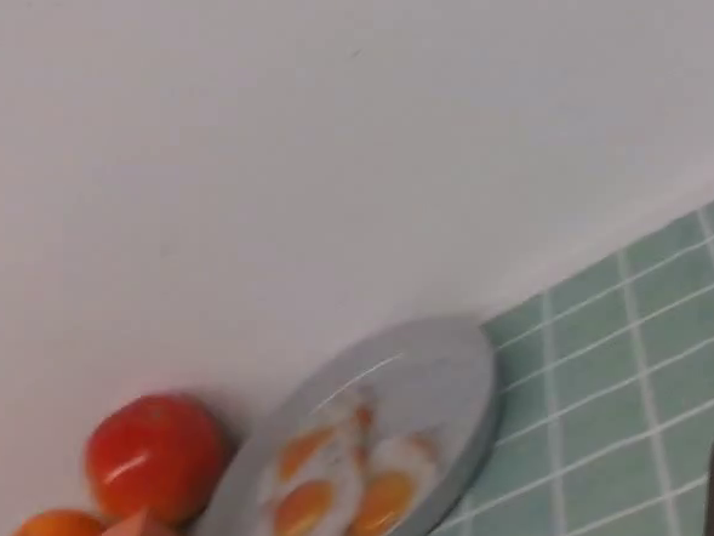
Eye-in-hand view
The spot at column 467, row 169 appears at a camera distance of 23 inches.
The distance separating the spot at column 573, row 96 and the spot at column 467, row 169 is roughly 3 inches.
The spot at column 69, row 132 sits 23 inches from the camera.
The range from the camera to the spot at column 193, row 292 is 25 inches.
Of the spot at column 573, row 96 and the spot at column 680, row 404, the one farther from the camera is the spot at column 573, row 96.
